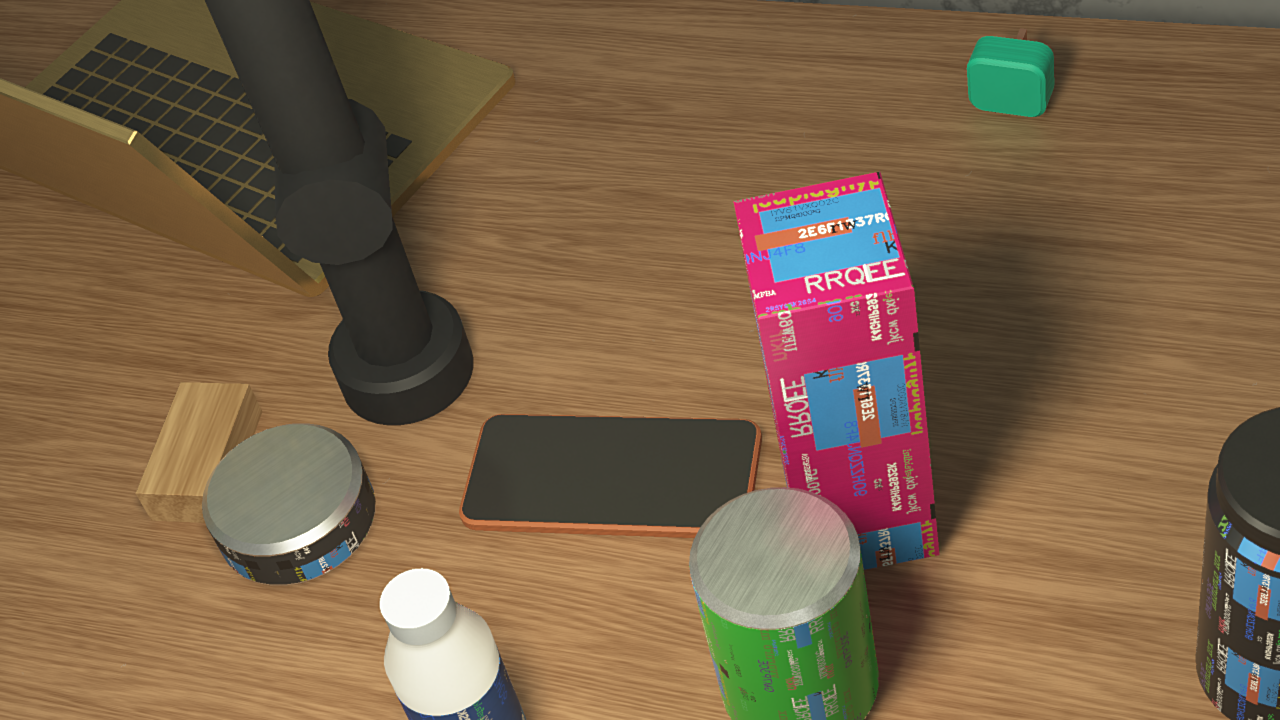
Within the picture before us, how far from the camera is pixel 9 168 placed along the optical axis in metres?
1.277

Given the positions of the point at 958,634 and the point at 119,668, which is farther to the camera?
the point at 119,668

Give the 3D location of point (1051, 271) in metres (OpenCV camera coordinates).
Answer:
(0.222, -0.048, 1.086)

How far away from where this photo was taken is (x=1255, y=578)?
802 mm

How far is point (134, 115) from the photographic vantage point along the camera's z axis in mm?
1287

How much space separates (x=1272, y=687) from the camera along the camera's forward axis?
0.851 m

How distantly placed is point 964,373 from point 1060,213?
12.5cm

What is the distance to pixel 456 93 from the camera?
4.093 feet

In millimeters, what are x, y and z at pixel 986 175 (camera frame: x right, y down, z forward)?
(197, -105, 1142)

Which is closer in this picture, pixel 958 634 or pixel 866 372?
pixel 866 372

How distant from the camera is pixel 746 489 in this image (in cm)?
101.4

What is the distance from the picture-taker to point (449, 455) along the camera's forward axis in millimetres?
1072

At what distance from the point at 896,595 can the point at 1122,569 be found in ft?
0.353

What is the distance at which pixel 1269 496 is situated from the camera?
79.0cm

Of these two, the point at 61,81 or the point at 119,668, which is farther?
the point at 61,81

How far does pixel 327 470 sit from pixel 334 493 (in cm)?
1.6

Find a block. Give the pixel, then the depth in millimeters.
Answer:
[195, 447], 1073 millimeters

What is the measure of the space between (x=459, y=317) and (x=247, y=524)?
165mm

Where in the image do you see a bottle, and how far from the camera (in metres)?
[443,654], 0.853 metres
